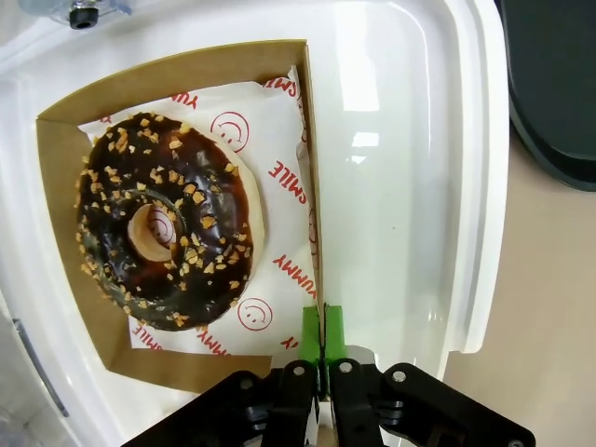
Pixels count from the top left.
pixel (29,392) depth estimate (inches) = 7.5
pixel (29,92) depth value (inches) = 5.7
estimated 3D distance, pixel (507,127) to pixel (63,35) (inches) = 8.0
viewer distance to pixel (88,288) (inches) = 6.0
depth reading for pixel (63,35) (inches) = 4.7
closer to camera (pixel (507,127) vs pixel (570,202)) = pixel (507,127)
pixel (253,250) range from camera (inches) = 5.0
